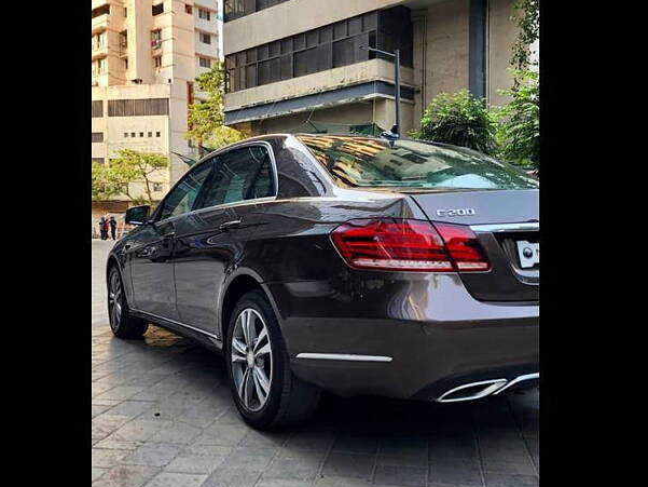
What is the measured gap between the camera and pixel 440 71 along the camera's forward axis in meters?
24.5

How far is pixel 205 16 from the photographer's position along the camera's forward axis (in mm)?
66886

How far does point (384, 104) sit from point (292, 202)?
21794 millimetres

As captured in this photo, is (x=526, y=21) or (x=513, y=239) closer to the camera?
(x=513, y=239)

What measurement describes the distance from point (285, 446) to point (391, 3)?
2327cm

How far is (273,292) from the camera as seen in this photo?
9.63 ft

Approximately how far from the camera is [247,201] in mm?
3383

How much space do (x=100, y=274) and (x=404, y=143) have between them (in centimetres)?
1114

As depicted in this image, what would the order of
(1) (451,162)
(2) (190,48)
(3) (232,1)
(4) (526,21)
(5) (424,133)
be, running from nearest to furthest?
1. (1) (451,162)
2. (4) (526,21)
3. (5) (424,133)
4. (3) (232,1)
5. (2) (190,48)

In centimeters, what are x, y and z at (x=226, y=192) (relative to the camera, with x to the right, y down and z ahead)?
(-56, -29, 376)

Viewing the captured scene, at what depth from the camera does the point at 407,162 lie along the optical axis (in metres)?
3.24

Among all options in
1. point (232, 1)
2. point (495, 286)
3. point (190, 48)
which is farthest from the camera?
point (190, 48)

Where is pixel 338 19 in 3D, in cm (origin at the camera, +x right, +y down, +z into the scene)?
(54, -859, 2524)

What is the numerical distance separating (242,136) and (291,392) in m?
28.8

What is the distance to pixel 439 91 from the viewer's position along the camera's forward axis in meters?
24.4

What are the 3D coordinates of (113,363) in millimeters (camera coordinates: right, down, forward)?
(-1504, 856, 4681)

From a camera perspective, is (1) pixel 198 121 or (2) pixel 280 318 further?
(1) pixel 198 121

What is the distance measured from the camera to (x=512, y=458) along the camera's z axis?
2766 mm

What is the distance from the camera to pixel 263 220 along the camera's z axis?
311cm

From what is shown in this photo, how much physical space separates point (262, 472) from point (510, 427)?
4.11 ft

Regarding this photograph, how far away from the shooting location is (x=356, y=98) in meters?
24.3

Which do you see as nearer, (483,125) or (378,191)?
(378,191)

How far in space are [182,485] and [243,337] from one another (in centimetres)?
87
